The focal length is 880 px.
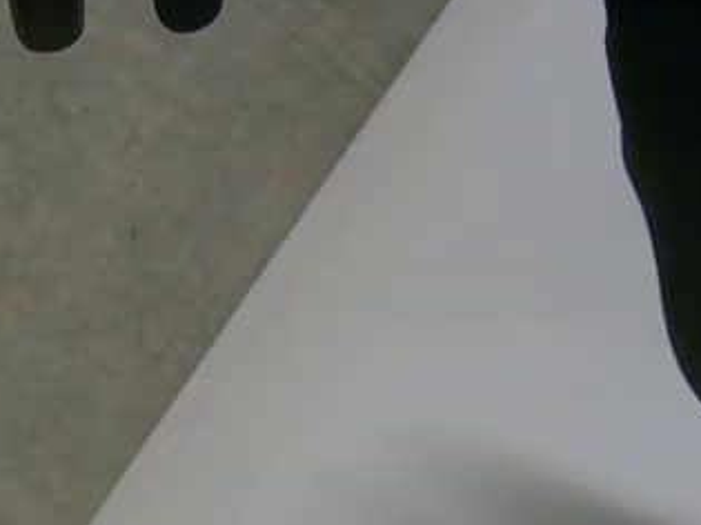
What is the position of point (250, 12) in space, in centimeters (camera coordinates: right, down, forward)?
(-7.8, -18.9, 68.2)

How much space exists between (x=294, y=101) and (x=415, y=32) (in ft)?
0.385

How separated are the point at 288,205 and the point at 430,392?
34.1 cm

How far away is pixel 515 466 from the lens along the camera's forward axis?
31.1 centimetres

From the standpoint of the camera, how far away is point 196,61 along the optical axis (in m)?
0.665

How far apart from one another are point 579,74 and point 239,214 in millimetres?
296

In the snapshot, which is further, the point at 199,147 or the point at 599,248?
the point at 199,147

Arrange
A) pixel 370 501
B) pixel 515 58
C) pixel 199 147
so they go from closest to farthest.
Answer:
1. pixel 370 501
2. pixel 515 58
3. pixel 199 147

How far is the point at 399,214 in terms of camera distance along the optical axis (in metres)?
0.546

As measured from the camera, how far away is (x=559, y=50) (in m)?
0.515

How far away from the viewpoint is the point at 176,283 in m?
0.665

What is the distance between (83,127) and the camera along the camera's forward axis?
63.2cm

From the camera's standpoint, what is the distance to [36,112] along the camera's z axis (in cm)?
61.8

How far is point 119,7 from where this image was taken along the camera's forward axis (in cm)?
64.0

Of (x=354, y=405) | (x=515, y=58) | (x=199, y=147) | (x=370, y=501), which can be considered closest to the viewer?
(x=370, y=501)

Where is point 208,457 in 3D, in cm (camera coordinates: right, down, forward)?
(-9.0, 12.4, 54.2)

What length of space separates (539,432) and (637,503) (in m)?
0.056

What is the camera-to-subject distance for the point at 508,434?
326 mm

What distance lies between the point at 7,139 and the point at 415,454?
0.404 metres

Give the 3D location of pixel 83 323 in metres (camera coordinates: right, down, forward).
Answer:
(-0.200, 0.045, 0.637)

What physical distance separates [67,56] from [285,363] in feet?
0.923

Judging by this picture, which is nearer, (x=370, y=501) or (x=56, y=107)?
(x=370, y=501)
